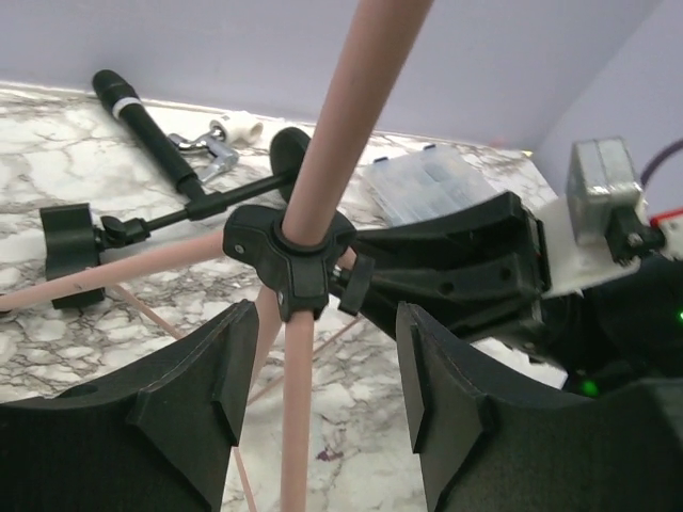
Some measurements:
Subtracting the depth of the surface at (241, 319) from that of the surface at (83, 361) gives 9.2 inches.
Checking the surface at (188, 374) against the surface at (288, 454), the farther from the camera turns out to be the surface at (288, 454).
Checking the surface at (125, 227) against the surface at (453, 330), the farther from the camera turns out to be the surface at (125, 227).
